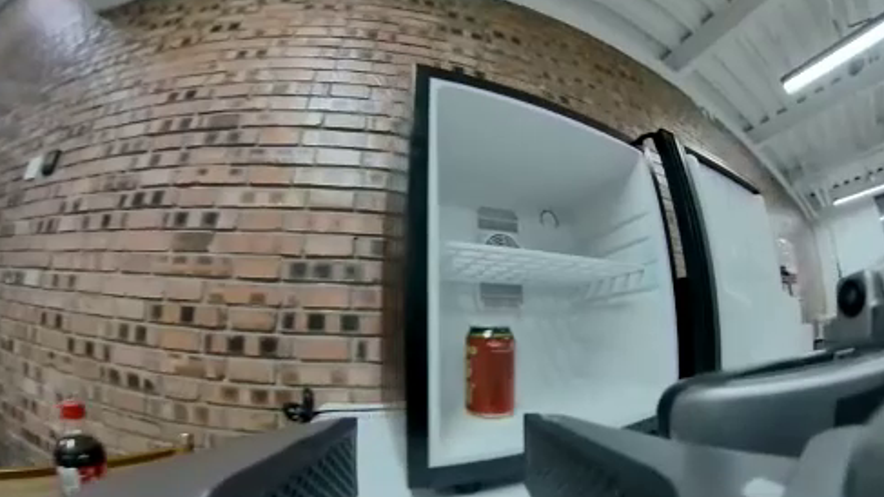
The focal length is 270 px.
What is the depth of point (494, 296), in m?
0.48
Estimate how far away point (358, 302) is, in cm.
61.4
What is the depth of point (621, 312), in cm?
41.8
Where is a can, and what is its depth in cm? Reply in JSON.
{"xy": [489, 372], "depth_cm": 31.6}
